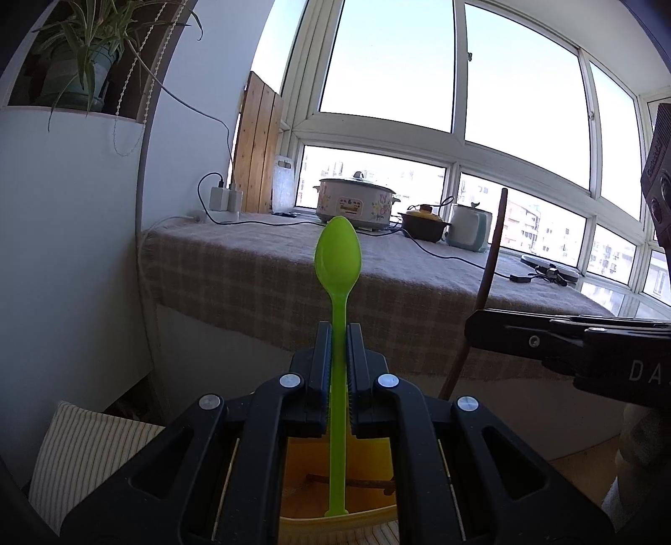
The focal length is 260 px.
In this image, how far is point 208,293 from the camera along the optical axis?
357 millimetres

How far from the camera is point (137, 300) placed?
0.390 meters

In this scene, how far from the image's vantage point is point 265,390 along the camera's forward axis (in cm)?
7.2

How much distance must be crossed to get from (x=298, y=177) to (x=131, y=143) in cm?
81.0

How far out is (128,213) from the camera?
0.336 m

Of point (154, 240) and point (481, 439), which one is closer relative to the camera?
point (481, 439)

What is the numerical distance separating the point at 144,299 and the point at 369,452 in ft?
1.511

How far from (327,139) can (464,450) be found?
108.6cm

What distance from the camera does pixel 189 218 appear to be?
475 millimetres

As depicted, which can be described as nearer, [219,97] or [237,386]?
[237,386]

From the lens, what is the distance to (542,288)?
387 millimetres

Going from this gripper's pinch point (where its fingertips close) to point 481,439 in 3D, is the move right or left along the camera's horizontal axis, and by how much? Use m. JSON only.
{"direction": "right", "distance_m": 0.038}

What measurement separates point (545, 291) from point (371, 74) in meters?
1.044

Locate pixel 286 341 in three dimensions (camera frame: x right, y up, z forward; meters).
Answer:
(-0.070, -0.107, 0.348)

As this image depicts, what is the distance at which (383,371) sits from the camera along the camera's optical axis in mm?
86

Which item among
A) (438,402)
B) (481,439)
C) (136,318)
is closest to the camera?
(481,439)

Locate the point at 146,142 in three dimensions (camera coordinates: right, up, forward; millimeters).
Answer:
(-335, 216, 324)

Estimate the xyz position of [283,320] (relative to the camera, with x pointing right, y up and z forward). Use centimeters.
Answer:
(-7.3, -7.6, 34.4)

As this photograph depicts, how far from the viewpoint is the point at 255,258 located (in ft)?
1.100

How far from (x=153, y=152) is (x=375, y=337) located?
483 millimetres

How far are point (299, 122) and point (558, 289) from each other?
106.7cm

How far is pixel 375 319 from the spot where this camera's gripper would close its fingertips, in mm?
205

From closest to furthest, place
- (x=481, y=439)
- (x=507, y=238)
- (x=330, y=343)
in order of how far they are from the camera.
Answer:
(x=481, y=439) < (x=330, y=343) < (x=507, y=238)

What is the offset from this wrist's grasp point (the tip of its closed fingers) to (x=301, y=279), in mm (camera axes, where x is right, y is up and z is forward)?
(-45, 16, 198)

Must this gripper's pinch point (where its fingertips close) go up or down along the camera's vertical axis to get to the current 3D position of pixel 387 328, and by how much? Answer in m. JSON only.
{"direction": "down", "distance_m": 0.048}

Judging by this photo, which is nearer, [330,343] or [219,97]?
[330,343]

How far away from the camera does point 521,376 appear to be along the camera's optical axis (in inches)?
12.21
